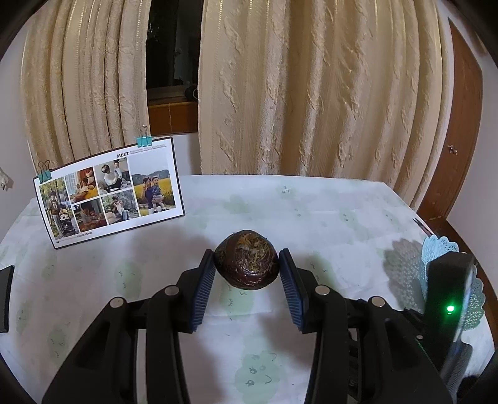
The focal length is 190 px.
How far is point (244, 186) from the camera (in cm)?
40.3
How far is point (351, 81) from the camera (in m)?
0.453
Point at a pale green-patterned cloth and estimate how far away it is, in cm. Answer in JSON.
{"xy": [351, 232], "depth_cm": 31.7}
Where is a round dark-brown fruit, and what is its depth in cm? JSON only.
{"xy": [246, 258], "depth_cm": 10.6}
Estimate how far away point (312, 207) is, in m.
0.373
